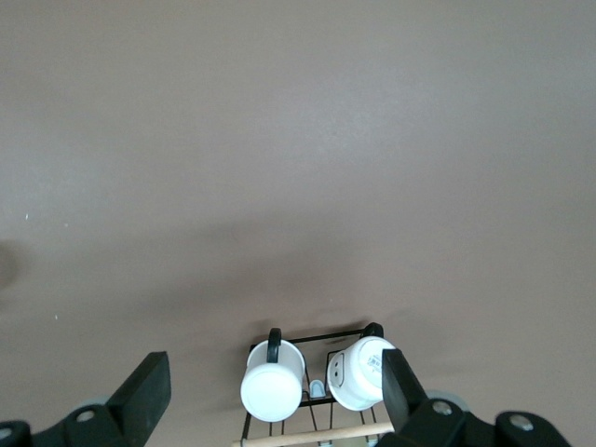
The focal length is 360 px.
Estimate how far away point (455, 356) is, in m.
0.65
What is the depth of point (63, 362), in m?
0.65
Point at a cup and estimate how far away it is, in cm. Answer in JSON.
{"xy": [272, 382], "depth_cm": 49.1}
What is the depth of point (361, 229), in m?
0.62
